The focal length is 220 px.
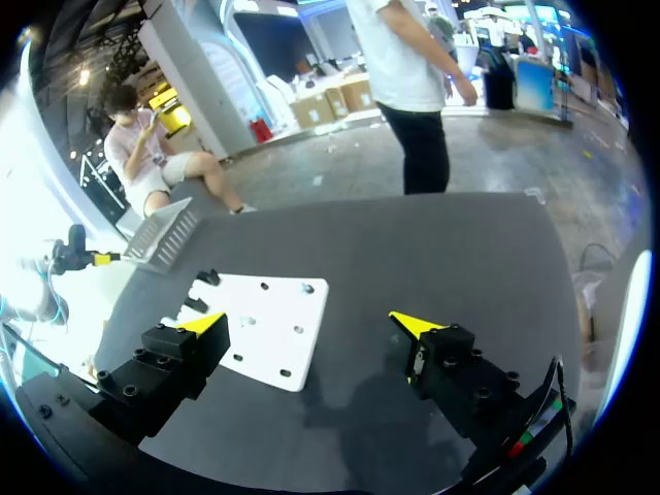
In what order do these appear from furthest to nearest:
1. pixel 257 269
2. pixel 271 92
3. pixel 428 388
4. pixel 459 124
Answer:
pixel 271 92
pixel 459 124
pixel 257 269
pixel 428 388

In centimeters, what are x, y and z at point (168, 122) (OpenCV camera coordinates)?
(-331.0, -264.5, 351.4)

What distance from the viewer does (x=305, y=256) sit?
1.172 feet

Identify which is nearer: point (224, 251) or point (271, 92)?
point (224, 251)

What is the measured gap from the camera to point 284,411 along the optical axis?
200 mm

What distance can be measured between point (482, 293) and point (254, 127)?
3.480m

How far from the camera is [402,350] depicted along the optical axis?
85mm

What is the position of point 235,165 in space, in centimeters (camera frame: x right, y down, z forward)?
(-130.0, -120.2, 319.5)

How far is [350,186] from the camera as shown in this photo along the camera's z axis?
65.80 inches

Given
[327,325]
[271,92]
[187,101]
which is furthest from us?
[271,92]

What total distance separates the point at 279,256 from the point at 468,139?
207.1 cm

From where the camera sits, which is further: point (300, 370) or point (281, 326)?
point (281, 326)

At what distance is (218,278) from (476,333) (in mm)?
410

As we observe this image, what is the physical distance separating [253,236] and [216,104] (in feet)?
10.092

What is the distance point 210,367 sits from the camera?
0.249 ft

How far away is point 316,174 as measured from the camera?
1.975 m

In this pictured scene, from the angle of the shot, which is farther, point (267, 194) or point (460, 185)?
point (267, 194)

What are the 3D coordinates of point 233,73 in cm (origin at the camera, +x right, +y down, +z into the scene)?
(-121.6, -244.0, 233.1)

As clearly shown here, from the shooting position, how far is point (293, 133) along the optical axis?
2.861 meters

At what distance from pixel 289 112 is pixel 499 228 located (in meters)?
3.468

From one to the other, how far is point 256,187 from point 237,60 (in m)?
2.207

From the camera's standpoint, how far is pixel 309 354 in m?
0.241

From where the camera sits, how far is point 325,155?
2202mm
